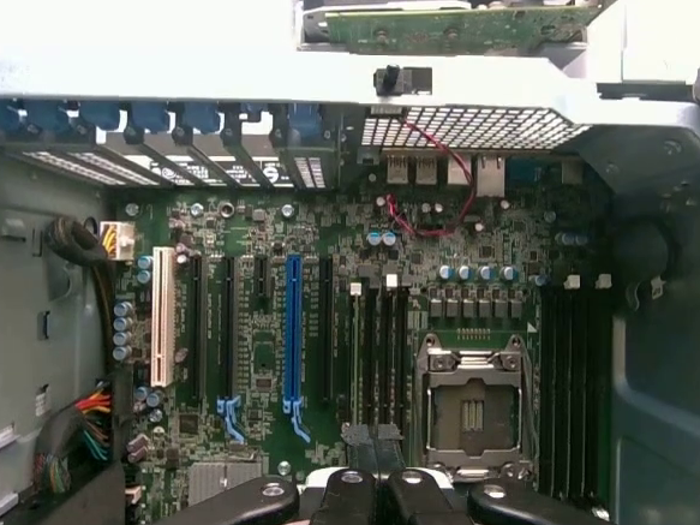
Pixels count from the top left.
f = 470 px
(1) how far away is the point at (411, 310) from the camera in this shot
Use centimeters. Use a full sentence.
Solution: Along the camera's viewing axis, the point at (411, 310) is 30.8 cm out.
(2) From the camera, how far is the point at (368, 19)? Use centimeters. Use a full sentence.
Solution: The point at (368, 19) has a depth from the camera of 25.4 cm.
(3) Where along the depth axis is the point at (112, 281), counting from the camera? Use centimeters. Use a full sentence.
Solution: The z-distance from the camera to the point at (112, 281) is 30.0 cm.
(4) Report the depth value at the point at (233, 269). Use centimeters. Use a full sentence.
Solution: Relative to the camera, the point at (233, 269) sits at a depth of 29.6 cm.
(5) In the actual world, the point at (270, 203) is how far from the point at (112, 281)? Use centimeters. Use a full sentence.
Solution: The distance separating the point at (270, 203) and the point at (112, 281) is roughly 11.3 cm.
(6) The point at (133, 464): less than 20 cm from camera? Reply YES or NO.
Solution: NO
